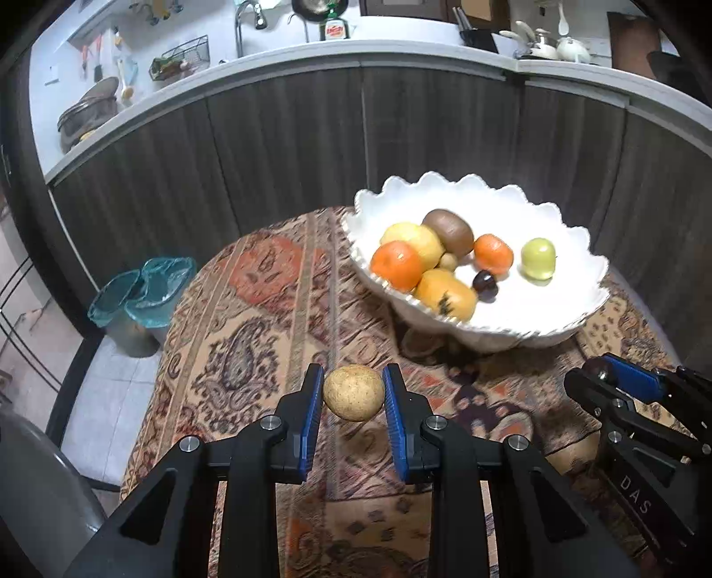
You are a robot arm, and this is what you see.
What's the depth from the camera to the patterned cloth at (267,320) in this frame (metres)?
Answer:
0.258 m
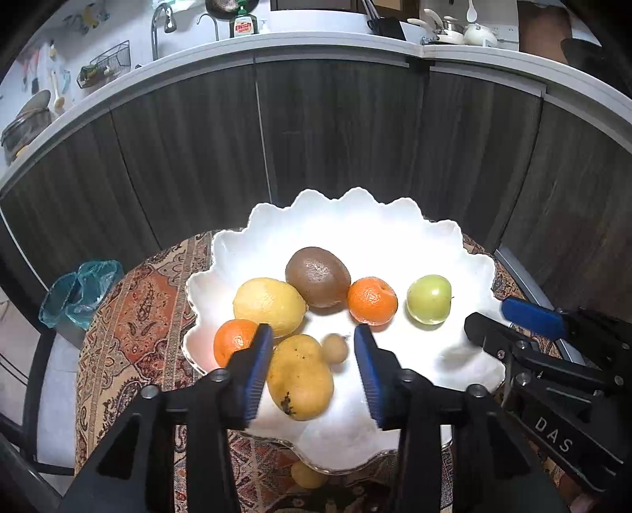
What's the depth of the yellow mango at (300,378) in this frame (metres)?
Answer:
0.155 m
